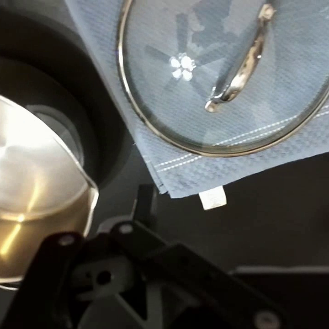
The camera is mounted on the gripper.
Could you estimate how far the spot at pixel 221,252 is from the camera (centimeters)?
55.8
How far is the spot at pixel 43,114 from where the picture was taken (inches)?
13.1
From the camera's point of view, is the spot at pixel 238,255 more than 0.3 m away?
yes
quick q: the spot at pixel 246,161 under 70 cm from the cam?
yes
